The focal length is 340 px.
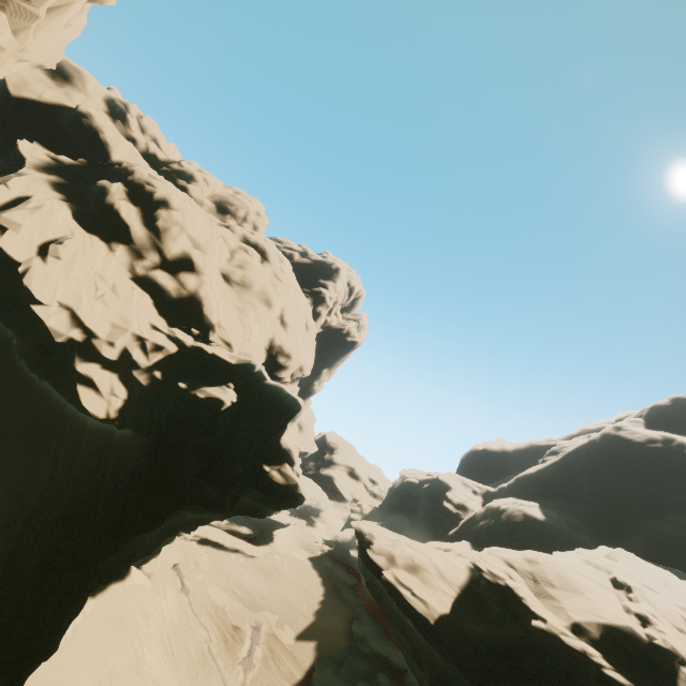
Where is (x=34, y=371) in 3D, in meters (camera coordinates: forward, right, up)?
(14.34, -12.89, -1.19)

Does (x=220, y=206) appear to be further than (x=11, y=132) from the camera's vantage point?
Yes

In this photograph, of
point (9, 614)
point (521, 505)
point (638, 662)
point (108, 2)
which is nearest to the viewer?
point (9, 614)

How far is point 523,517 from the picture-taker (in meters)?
41.8

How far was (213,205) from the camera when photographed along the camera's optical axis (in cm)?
3603

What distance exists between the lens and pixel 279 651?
32969mm

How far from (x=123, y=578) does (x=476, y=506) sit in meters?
45.8

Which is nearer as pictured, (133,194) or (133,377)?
(133,377)

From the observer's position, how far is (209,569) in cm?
3925

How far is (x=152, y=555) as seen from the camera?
30.8 meters

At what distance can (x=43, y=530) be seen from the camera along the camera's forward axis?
46.2ft

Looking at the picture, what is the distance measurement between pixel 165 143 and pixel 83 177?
53.9ft

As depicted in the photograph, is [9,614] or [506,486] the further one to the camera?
[506,486]

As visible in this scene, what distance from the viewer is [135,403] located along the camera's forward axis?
51.5 feet

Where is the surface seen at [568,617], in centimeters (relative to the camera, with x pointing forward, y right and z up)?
(1695, 1115, -1359)

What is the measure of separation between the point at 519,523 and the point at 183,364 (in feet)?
141

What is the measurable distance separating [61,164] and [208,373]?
22224 millimetres

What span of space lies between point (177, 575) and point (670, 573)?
4566cm

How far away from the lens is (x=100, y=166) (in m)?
28.9

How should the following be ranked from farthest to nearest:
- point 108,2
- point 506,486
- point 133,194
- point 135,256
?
1. point 506,486
2. point 108,2
3. point 133,194
4. point 135,256

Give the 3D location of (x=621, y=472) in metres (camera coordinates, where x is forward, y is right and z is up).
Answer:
(45.41, 36.82, -17.10)

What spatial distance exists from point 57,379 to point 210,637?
30689 millimetres

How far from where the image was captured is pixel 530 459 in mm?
66625
